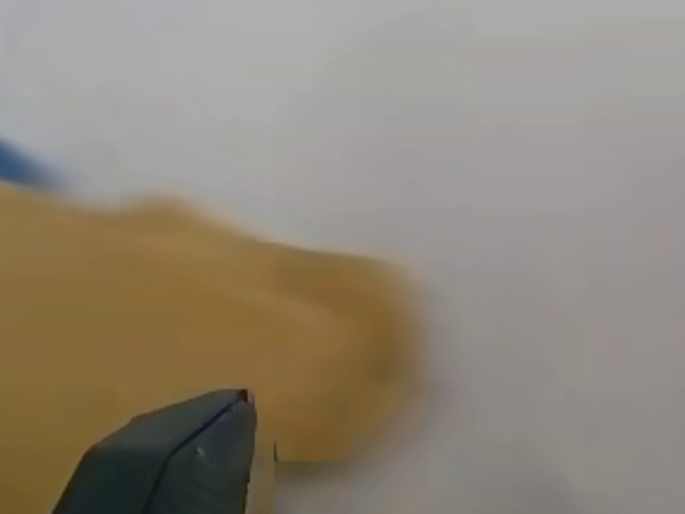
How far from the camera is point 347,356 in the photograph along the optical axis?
17.1cm

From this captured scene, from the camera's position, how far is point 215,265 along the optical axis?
180 mm

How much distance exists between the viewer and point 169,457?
0.078m

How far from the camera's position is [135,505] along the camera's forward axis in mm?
72

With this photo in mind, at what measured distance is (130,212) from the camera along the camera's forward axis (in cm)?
19.5

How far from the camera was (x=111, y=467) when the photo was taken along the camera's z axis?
77 millimetres

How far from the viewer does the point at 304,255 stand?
19.0cm

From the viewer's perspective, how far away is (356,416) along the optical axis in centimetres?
17.1
